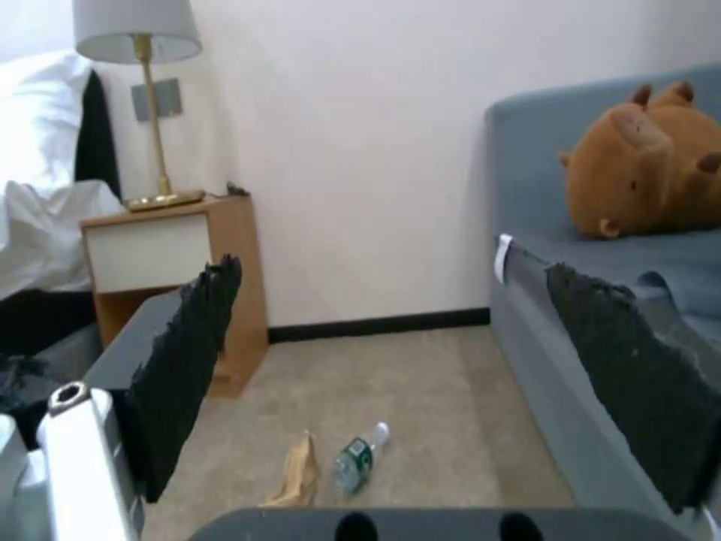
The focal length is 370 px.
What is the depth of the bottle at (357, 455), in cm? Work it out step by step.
Real span: about 6.9 cm
Endpoints: (343, 448), (373, 464)
Span in the image = sqrt((373 - 343)^2 + (464 - 448)^2) = 34 px
Depth = focal length * real span / span in the image = 370 * 6.9 / 34 = 75.1 cm
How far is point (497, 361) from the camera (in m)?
1.121
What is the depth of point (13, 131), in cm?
108.0
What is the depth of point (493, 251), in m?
1.176
